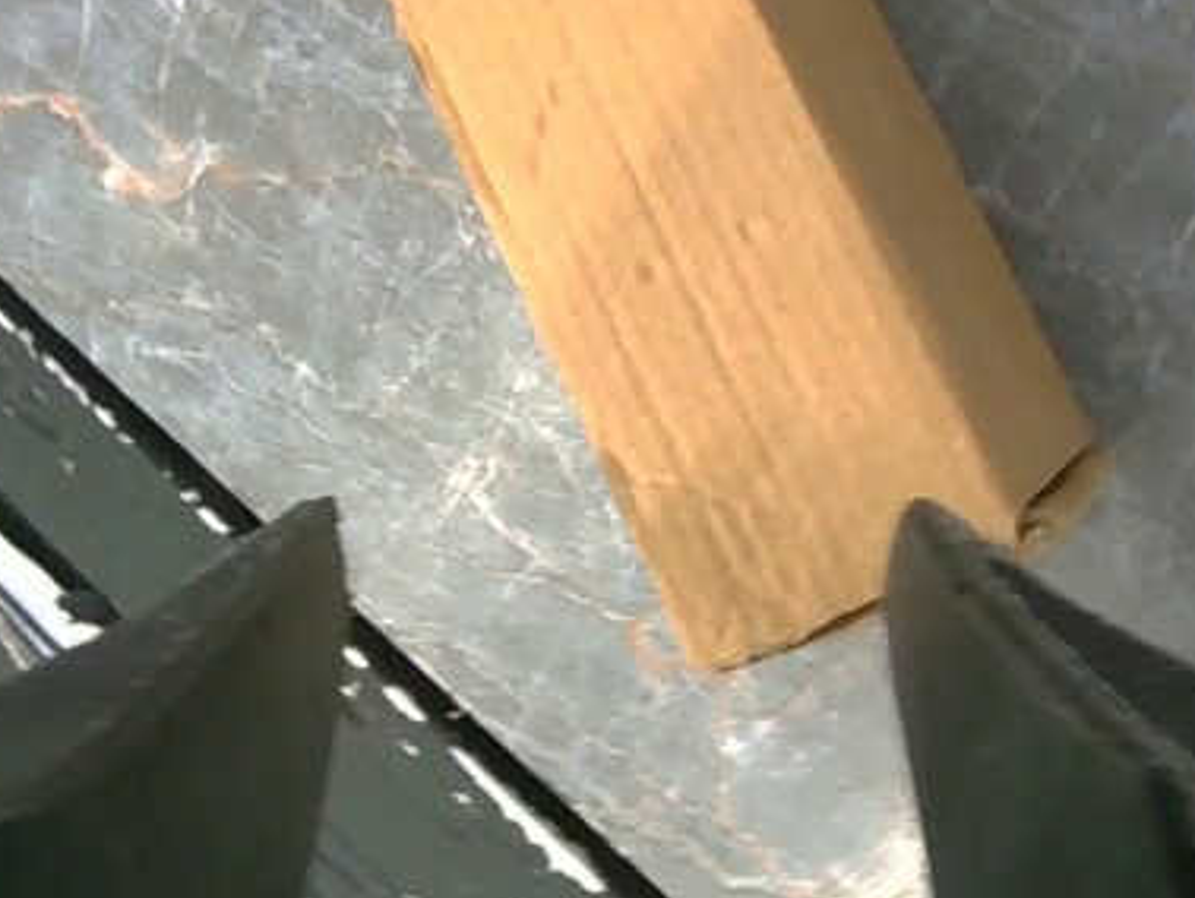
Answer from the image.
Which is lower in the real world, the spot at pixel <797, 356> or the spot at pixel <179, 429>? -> It's the spot at pixel <179, 429>.
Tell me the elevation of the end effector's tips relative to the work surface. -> The drop is 5.4 inches.
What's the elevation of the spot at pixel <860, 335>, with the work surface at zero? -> It's 3.7 inches up.
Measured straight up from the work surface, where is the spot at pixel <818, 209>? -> Its height is 3.7 inches.
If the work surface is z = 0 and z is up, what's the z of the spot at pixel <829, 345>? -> Its height is 3.7 inches.
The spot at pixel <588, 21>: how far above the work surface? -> Its height is 3.7 inches.
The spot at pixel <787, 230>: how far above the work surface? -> It's 3.7 inches up.
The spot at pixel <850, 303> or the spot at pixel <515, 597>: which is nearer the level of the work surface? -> It's the spot at pixel <515, 597>.
